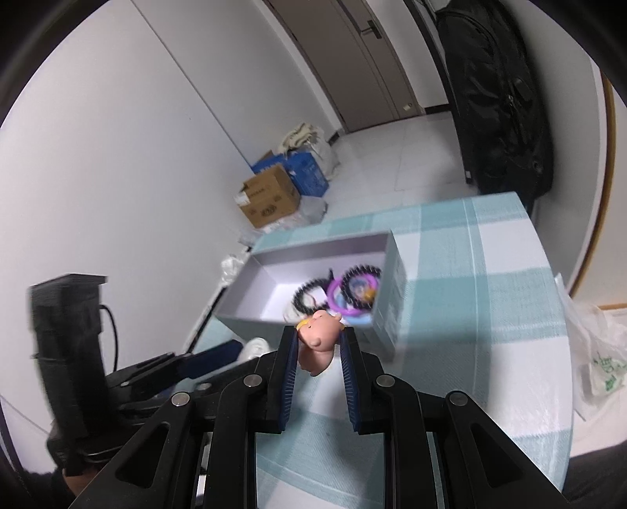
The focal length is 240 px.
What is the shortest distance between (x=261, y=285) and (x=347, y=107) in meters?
2.471

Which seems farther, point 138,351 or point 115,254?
point 138,351

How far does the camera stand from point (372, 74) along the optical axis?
1683mm

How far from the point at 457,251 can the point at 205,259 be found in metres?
1.099

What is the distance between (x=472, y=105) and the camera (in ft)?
0.892

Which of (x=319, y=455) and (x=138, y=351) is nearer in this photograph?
(x=319, y=455)

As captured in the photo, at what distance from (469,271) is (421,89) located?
2361mm

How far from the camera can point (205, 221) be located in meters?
1.072

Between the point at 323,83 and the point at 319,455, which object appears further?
the point at 323,83

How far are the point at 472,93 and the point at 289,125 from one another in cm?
170.6

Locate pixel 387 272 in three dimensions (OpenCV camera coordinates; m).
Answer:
(0.053, 0.001, 0.185)

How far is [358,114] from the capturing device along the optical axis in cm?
208.4

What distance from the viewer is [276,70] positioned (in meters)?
1.486

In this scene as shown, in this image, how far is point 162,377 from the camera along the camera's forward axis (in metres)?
0.148

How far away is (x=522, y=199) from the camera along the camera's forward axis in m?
0.326

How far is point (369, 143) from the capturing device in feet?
5.917

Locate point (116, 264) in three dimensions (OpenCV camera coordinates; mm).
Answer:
(-804, -27, 703)
